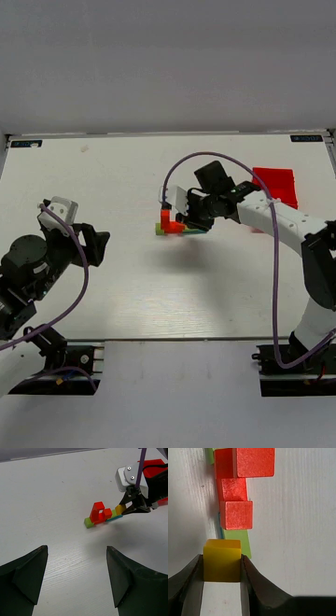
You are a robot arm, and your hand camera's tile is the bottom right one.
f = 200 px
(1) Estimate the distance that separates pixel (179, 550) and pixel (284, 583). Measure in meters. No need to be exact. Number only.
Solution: 0.14
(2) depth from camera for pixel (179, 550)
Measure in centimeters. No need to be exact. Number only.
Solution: 21
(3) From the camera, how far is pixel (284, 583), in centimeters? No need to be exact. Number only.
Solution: 27
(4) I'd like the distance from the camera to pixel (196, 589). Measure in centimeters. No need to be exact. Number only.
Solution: 10
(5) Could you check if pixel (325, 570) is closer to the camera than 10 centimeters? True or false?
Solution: false
